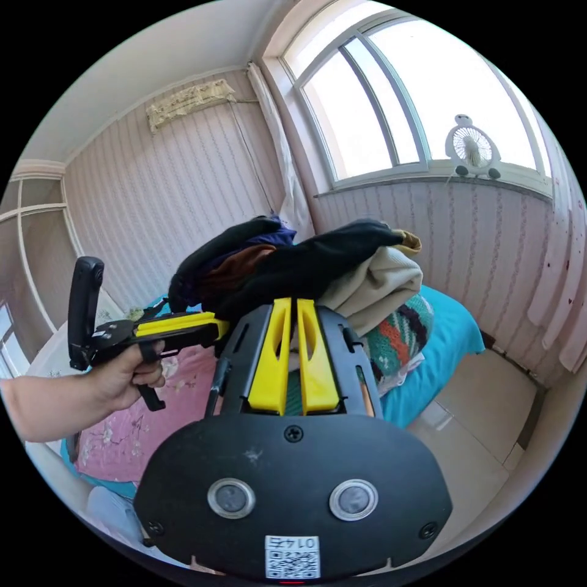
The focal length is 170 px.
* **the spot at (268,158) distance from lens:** 1.90 meters
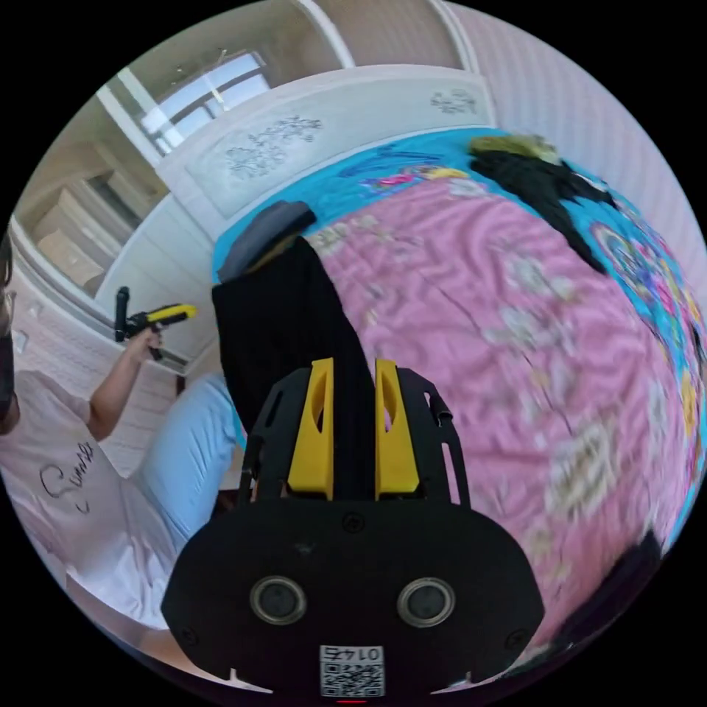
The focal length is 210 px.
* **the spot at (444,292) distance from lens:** 0.40 meters
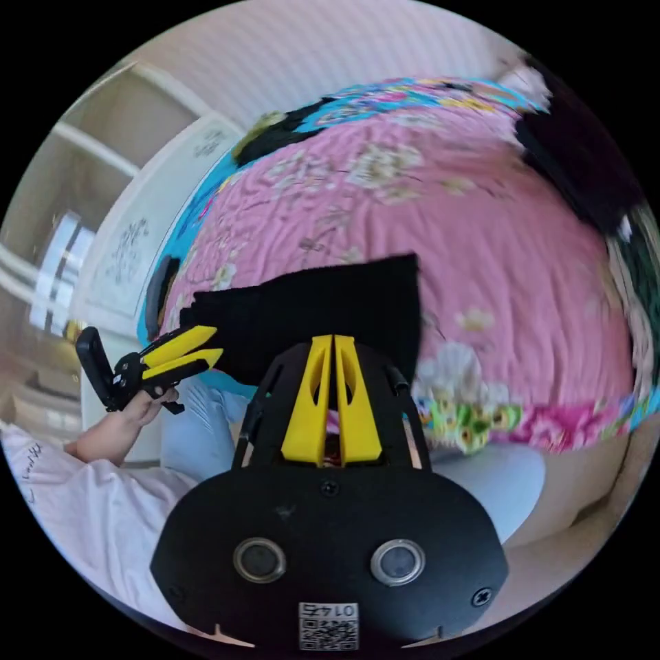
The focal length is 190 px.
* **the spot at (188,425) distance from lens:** 0.43 meters
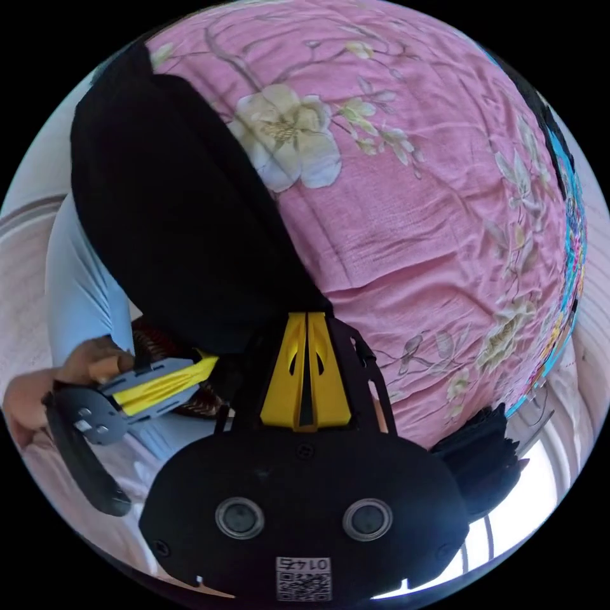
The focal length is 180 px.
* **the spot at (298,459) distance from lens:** 0.04 meters
